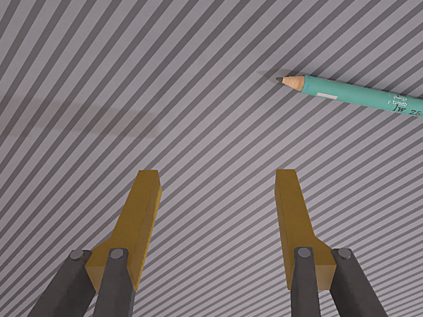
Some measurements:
Ignoring left-right and up-down, how far ahead of the fingers along the tool axis is the pen @ (396, 103), in inches? Roughly is fine. 1 inch.
How far sideways must you move the gripper to be aligned with the pen @ (396, 103), in inches? Roughly is fine. Right: 4 inches.
